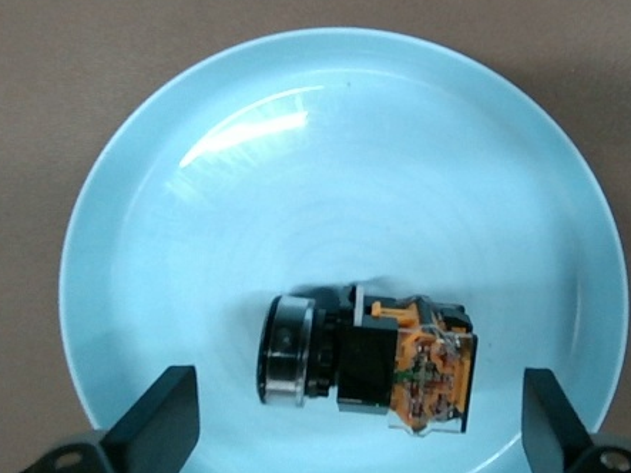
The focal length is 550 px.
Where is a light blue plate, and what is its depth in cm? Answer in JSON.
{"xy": [312, 156], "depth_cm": 18.7}
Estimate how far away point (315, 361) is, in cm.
17.4
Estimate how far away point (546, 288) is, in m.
0.19
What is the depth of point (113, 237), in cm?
18.5
